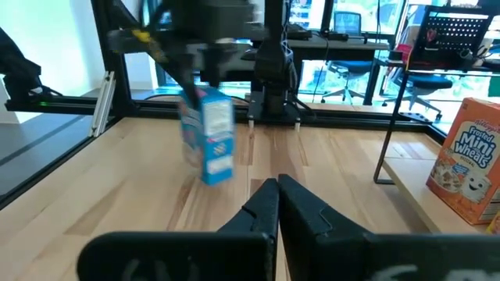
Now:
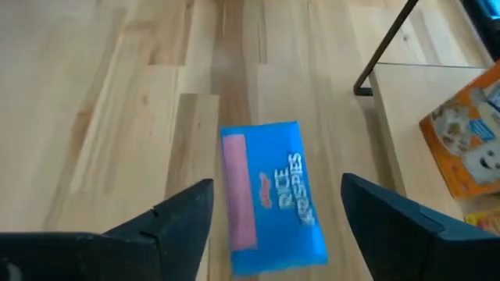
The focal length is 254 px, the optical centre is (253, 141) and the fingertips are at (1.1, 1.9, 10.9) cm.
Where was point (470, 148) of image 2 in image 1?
[461, 182]
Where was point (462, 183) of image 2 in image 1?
[469, 209]
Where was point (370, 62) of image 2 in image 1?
[380, 158]
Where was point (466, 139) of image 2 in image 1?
[455, 178]
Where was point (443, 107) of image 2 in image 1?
[435, 167]
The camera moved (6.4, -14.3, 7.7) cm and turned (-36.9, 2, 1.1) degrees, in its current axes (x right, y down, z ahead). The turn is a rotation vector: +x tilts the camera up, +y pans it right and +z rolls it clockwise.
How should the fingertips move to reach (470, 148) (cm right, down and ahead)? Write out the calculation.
Same point in image 1: (461, 182)
Lens distortion: small
Corrected for the turn = (461, 182) rotated by (36.9, -2, -1.1) degrees = (469, 4)
Parallax in y = 4 − 148 = -144 px
Pixels from centre = 4 − 141 = -137 px
Depth = (focal length × move down − pixels from centre × move ahead) ÷ parallax = (254 × (-14.3) − (-137) × 7.7) ÷ (-144) = (-3632.2 − (-1054.9)) ÷ (-144) = -2577.3 ÷ (-144) = 17.9 cm
Right of the camera ≈ 15.5 cm
Down from the camera ≈ 0.5 cm
Offset = (right, down, depth) − fingertips = (15.5, 0.5, 17.9) − (1.1, 1.9, 10.9) = (14.4, -1.4, 7.0) cm
Between the fingers? no
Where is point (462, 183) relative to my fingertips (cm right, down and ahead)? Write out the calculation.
Same point in image 1: (469, 209)
Lens distortion: small
Corrected for the turn = (469, 209) rotated by (36.9, -2, -1.1) degrees = (463, 35)
Parallax in y = 35 − 183 = -148 px
Pixels from centre = 35 − 141 = -106 px
Depth = (focal length × move down − pixels from centre × move ahead) ÷ parallax = (254 × (-14.3) − (-106) × 7.7) ÷ (-148) = (-3632.2 − (-816.2)) ÷ (-148) = -2816 ÷ (-148) = 19.0 cm
Right of the camera ≈ 15.9 cm
Down from the camera ≈ 3.2 cm
Offset = (right, down, depth) − fingertips = (15.9, 3.2, 19.0) − (1.1, 1.9, 10.9) = (14.8, 1.3, 8.1) cm
Between the fingers? no
